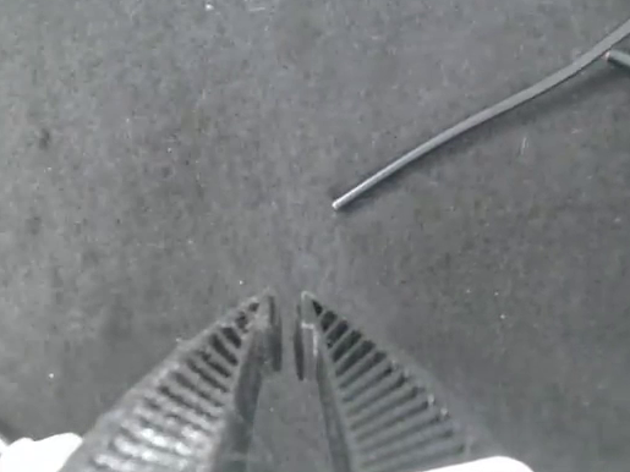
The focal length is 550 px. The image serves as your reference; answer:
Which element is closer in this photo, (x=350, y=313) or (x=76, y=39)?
(x=350, y=313)

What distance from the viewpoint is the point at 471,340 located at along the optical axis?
138 millimetres

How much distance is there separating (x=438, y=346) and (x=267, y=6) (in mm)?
104

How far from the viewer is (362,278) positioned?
146mm

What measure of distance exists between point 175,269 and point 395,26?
0.091 meters

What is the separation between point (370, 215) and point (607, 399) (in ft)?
0.236

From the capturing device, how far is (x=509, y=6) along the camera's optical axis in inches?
5.48

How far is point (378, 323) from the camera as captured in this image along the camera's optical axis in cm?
14.5

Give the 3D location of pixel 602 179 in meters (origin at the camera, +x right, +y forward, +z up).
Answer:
(0.069, 0.132, 0.014)

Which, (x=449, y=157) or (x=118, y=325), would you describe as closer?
(x=449, y=157)

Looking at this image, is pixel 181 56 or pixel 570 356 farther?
pixel 181 56

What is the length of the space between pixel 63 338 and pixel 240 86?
0.092 metres

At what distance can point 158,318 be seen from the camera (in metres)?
0.162

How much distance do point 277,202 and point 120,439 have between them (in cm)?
8.1

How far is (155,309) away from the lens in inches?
6.38

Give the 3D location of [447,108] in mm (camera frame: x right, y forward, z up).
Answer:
(34, 142, 33)

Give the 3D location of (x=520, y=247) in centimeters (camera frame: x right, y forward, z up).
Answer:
(5.1, 13.6, -0.3)

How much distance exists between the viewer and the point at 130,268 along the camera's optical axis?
0.540 feet

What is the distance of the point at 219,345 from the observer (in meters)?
0.109

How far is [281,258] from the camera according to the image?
153 millimetres
